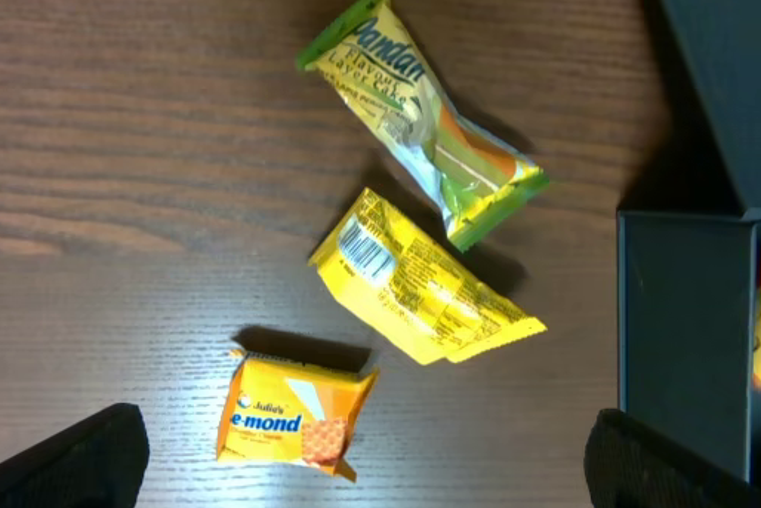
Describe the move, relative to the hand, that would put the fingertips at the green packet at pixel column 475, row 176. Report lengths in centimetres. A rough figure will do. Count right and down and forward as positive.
+5, -1, +14
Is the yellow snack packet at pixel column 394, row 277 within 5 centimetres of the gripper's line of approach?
Yes
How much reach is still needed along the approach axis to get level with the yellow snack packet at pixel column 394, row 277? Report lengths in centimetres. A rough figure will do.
12
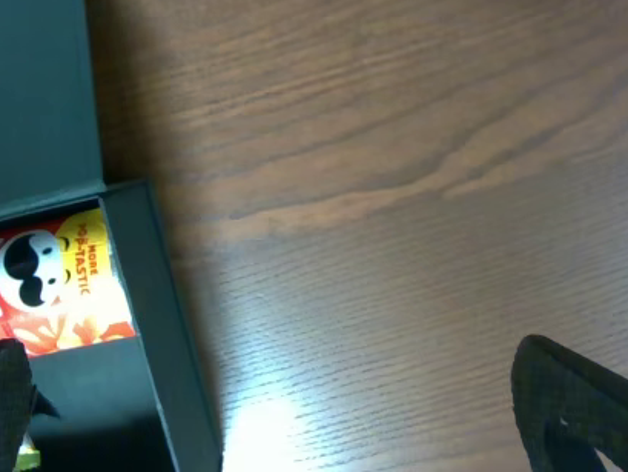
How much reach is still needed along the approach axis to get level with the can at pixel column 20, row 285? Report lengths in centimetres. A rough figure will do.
12
